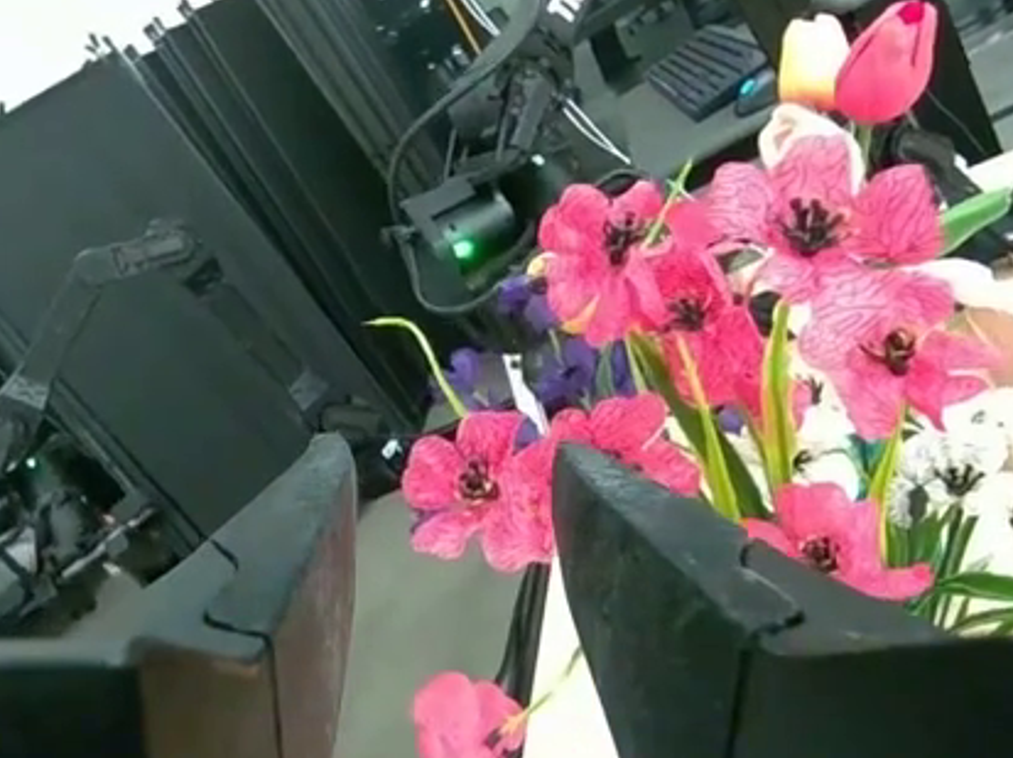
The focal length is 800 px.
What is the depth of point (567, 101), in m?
0.54
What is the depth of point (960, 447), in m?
0.22
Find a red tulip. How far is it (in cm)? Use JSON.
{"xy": [884, 74], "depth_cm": 30.9}
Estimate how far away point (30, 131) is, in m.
2.44
